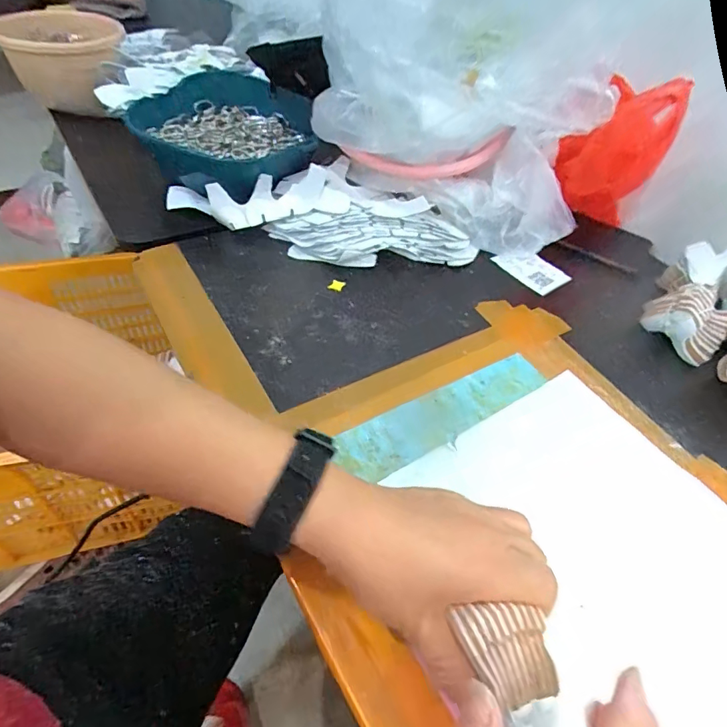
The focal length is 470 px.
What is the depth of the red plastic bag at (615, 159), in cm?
53.4
